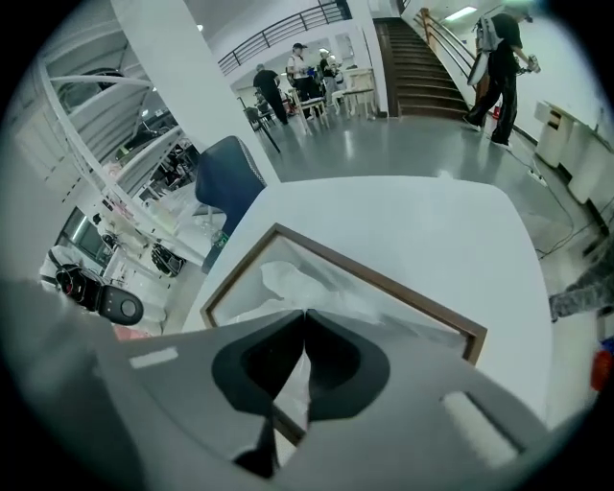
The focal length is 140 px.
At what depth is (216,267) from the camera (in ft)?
0.918

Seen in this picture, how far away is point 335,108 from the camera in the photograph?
2.201 m

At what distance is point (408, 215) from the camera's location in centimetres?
19.9

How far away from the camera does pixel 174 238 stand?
612mm

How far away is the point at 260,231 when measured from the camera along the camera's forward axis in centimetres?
29.1

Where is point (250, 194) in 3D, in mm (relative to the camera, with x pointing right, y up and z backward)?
(-256, 218, -630)

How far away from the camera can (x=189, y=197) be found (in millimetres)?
870

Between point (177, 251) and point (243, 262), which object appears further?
point (177, 251)

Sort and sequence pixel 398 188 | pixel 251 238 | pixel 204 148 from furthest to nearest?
pixel 204 148 > pixel 251 238 > pixel 398 188

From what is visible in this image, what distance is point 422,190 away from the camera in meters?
0.212

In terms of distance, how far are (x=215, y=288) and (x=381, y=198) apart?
35.2 cm

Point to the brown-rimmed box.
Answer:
(402, 291)

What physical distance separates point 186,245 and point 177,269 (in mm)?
1276

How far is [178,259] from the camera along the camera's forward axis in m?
1.466

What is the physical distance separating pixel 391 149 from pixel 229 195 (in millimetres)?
1390

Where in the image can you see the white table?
(412, 217)

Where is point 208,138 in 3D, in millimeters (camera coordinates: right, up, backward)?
(-464, 490, -526)

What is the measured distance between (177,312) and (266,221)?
178.3cm

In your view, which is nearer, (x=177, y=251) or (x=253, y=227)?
(x=253, y=227)
